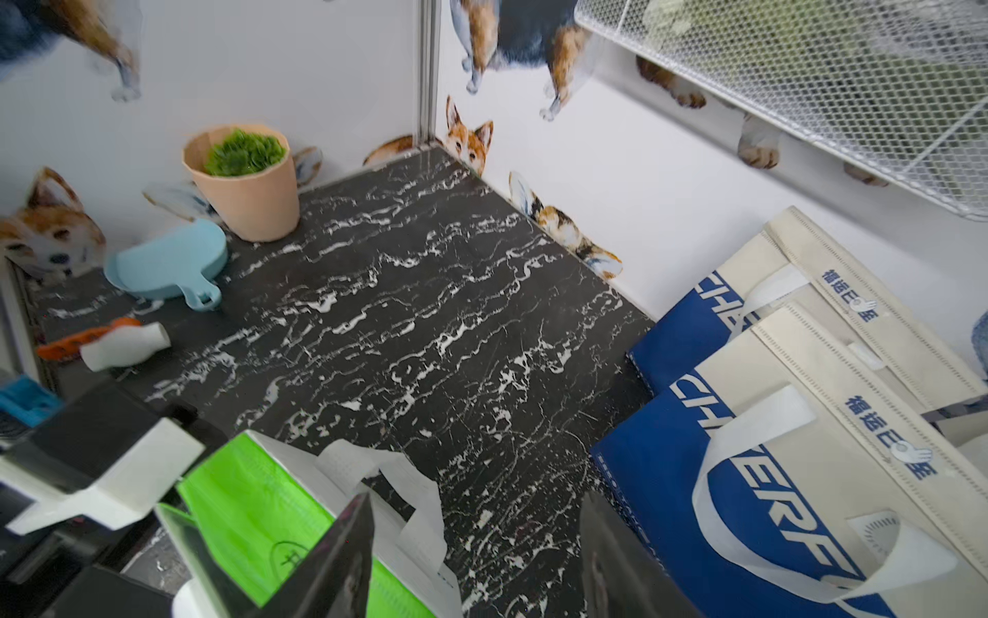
Query: Let me know the depth of the bag at [811, 507]. Reply in plain English.
Result: The camera is 10.0 inches from the bag at [811, 507].
Query: Forward gap along the tool axis between gripper tips and the white handle strap at [736, 436]? Reply in plain English.
Result: Roughly 5.6 inches ahead of the tips.
Query: Find the left/right offset of the white handle strap at [736, 436] relative to the tips of the gripper. Reply in plain English.
Result: Best guess: 7.9 inches to the right.
Query: left or right to line up w/ the bag at [811, 507]? Reply in plain English.
Result: The bag at [811, 507]? right.
